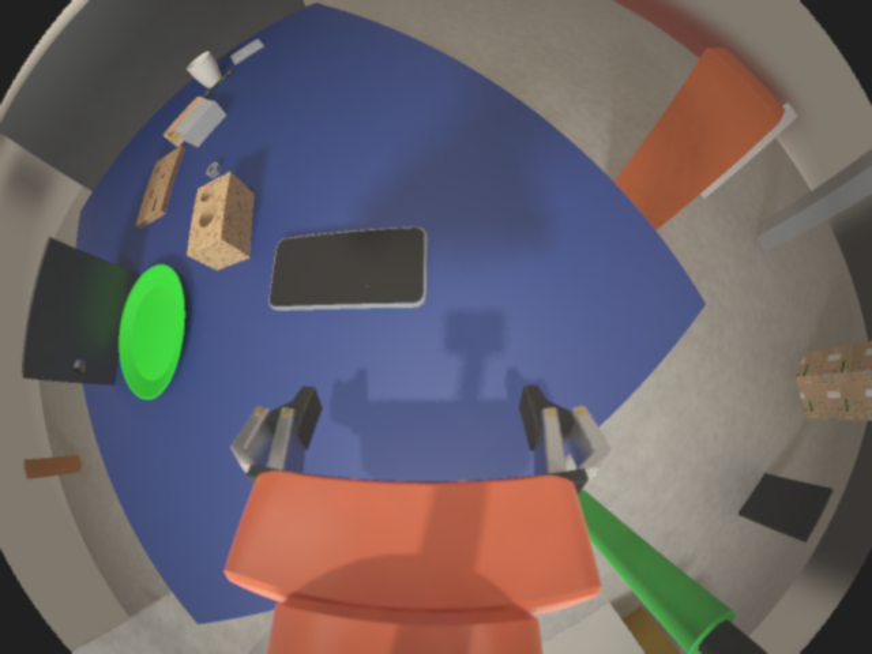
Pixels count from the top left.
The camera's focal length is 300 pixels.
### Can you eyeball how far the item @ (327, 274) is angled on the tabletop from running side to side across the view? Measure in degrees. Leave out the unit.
0

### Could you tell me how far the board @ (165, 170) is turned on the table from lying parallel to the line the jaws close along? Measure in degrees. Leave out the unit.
83

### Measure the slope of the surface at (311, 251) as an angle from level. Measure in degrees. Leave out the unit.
0

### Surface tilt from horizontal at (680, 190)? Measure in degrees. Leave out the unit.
90

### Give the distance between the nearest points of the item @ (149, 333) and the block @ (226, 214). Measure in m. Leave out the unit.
0.05

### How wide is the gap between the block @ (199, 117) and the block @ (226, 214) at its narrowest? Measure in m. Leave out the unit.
0.18

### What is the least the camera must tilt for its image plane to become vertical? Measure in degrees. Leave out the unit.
80

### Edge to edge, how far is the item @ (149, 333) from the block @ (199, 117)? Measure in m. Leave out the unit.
0.20

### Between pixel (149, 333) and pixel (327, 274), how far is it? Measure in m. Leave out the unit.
0.27

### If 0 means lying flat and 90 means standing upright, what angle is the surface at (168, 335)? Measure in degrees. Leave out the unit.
0

